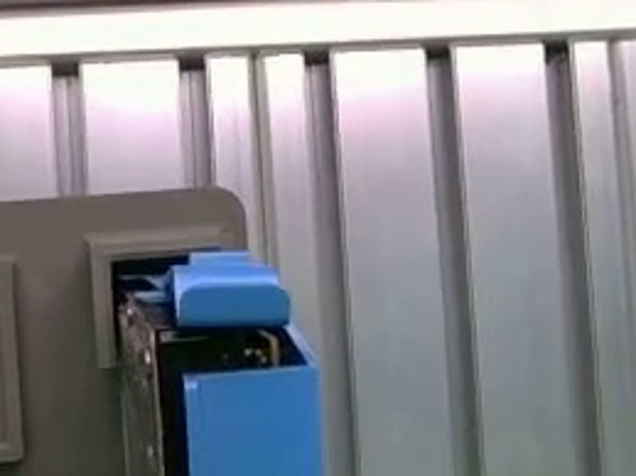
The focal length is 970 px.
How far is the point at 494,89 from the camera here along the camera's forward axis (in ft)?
1.059

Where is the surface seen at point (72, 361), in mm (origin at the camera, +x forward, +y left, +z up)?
(285, 73, -37)

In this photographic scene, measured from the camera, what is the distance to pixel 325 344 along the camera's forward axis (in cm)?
31.1

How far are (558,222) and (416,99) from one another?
6.2cm

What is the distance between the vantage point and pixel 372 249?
1.028 ft

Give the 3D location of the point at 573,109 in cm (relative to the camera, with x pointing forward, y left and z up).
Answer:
(32.9, -8.2, 4.3)

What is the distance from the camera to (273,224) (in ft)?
1.006

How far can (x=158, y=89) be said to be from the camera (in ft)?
0.982

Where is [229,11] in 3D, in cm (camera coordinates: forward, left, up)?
(30.5, 2.8, 7.2)

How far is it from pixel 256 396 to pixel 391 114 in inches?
7.30

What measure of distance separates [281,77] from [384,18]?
0.127ft

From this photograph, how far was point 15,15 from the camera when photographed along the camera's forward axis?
0.954ft

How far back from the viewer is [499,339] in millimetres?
322

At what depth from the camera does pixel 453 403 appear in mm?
320

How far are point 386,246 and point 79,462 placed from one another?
0.116 meters

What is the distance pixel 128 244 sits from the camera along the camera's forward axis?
28.3 cm

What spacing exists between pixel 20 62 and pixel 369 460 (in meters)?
0.165

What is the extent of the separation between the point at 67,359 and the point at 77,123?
0.239ft
